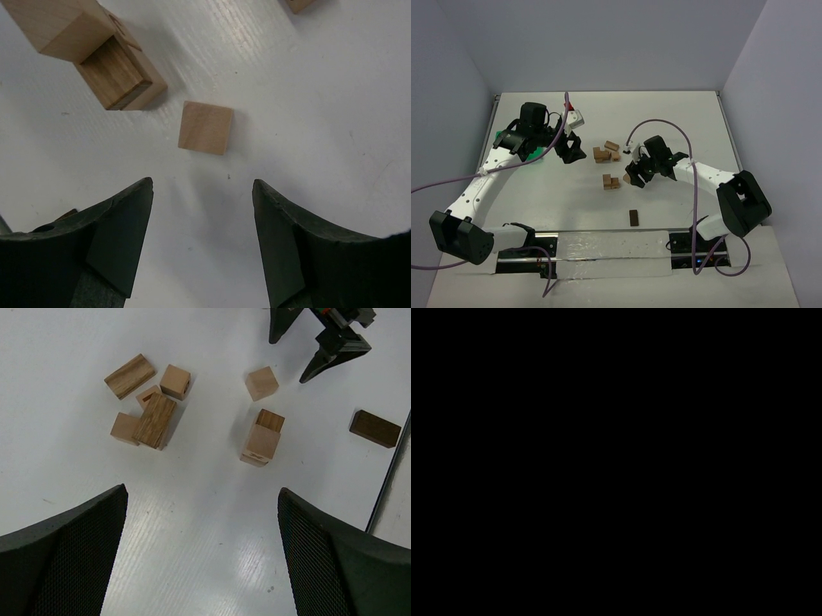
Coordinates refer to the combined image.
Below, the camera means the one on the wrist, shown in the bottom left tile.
Input: Estimate how far the spot at (173, 456) lies from the dark block @ (375, 429) in the physical scene. Reply in plain English.
Output: Looks like 26.6 centimetres.
Input: Estimate how far the spot at (154, 439) lies from the spot at (223, 349) in the physical scene. Reply in plain English.
Output: Looks like 16.5 centimetres.
Input: Estimate how far the spot at (2, 493) lies from the spot at (368, 570) in the physical scene. Reply in plain English.
Output: Looks like 42.2 centimetres.
